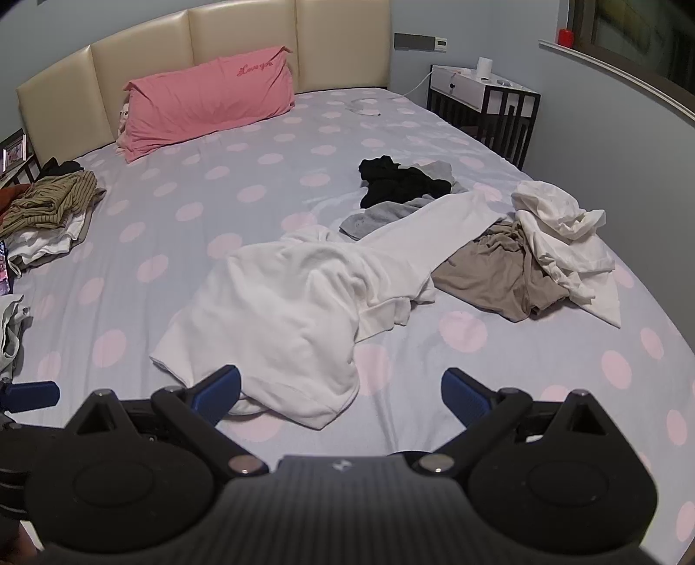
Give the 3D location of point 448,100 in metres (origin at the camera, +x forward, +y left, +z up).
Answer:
(1.433, -0.546, 1.024)

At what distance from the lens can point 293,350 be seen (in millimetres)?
373

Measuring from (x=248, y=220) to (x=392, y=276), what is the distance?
0.34 metres

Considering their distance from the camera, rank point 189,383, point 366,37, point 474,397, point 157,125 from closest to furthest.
point 474,397 < point 189,383 < point 157,125 < point 366,37

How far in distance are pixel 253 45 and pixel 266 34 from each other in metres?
0.08

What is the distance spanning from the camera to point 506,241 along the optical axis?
510mm

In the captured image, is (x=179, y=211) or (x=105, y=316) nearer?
(x=105, y=316)

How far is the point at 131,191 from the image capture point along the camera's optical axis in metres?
0.75

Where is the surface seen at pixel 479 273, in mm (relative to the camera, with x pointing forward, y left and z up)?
(468, -207, 32)

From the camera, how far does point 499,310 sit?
0.44 m

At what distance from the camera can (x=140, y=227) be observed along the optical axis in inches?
24.72

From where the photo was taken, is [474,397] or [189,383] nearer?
[474,397]

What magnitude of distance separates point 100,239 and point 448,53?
1.83 meters

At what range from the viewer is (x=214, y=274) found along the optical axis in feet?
1.46

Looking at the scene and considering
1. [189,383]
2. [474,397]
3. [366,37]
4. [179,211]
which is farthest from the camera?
[366,37]

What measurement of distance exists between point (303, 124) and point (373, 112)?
0.28 metres

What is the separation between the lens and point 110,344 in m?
0.42

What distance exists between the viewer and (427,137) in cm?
91.0

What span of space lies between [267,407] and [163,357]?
0.531 ft

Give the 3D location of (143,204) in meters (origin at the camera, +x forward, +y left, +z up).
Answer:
(0.695, 0.517, 0.231)

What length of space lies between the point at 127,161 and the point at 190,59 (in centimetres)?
53.5

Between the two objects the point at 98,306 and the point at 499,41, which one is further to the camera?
the point at 499,41

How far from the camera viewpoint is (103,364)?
0.39 m
